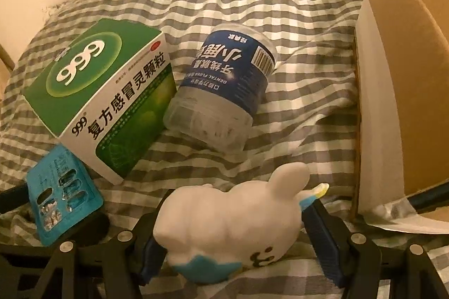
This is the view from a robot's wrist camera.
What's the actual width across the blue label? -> roughly 0.053 m
